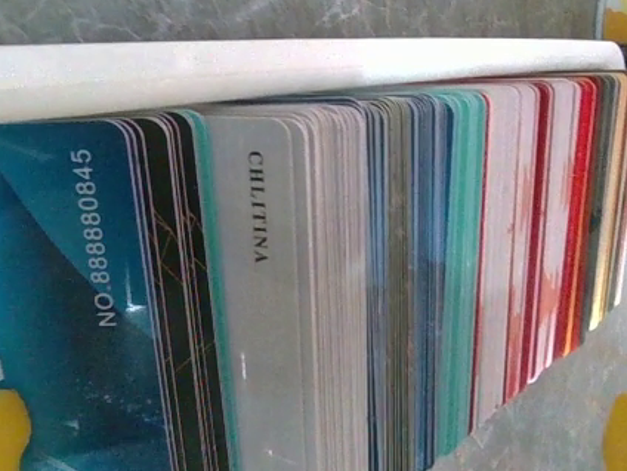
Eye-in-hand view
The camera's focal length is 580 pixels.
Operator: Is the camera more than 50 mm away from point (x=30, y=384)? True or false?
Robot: true
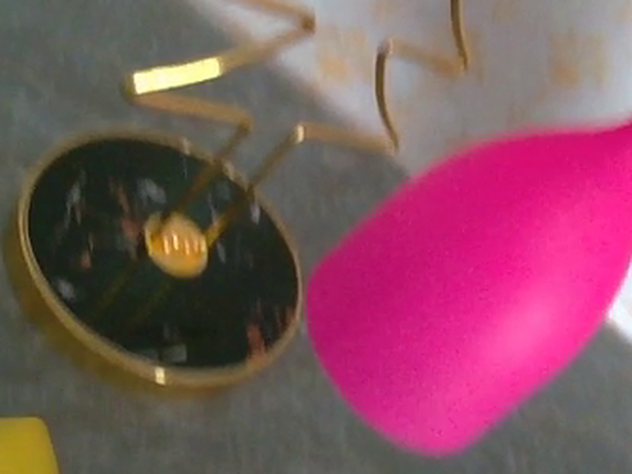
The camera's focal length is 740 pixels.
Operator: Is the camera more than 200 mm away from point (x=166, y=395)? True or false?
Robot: true
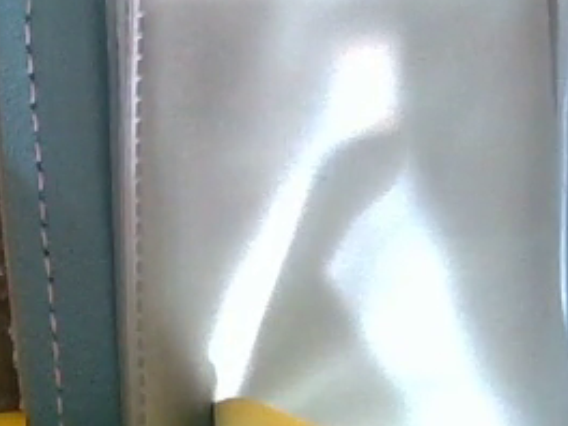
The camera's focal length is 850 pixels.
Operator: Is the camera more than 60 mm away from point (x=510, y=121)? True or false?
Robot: true
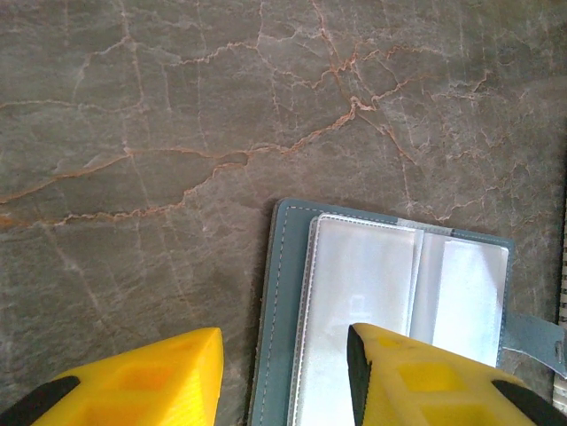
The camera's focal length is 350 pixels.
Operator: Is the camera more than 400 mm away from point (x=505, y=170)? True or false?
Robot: false
